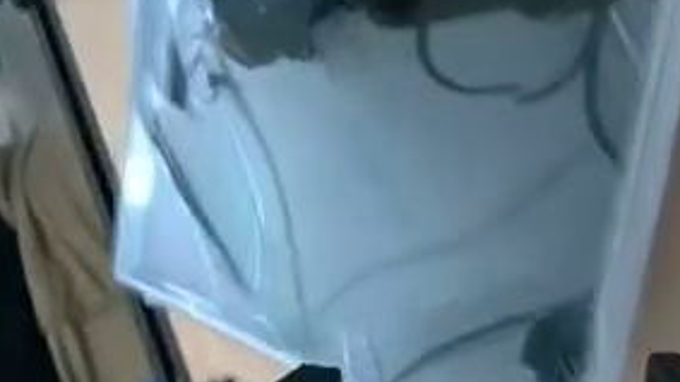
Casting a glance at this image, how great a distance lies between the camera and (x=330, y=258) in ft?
0.54

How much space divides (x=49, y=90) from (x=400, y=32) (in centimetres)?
18.0

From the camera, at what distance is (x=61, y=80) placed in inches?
11.20

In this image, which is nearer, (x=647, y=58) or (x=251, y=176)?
(x=647, y=58)

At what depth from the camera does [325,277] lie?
0.17 metres

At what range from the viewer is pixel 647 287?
0.13 metres

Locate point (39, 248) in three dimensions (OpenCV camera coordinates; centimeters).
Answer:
(-27.4, 5.5, 75.2)

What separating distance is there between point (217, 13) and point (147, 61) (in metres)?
0.03

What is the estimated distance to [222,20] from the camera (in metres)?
0.18

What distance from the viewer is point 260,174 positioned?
175 mm

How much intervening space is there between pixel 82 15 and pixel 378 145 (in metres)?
0.16

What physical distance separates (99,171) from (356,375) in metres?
0.14

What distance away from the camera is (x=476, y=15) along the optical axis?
0.443 ft

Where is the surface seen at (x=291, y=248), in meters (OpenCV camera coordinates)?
(-0.010, 0.013, 0.170)

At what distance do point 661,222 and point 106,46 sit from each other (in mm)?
190

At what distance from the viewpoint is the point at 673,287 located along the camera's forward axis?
0.13 m

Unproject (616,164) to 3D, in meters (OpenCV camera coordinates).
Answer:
(0.044, -0.004, 0.121)

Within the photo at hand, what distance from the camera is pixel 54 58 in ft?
0.94

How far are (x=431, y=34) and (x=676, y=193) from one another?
5.1cm
